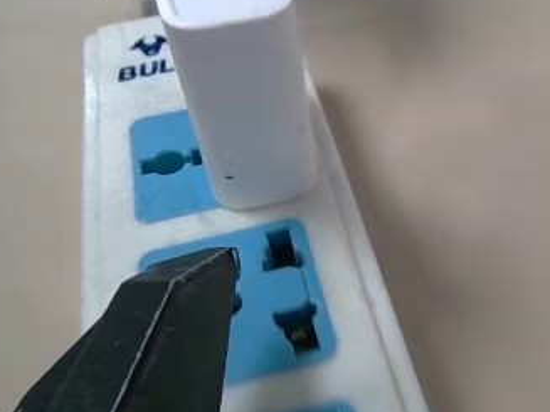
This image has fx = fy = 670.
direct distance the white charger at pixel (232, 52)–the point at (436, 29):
12 centimetres
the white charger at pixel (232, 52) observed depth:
12 centimetres
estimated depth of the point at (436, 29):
22 centimetres
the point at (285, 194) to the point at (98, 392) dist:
9 centimetres
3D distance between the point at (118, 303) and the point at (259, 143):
7 centimetres
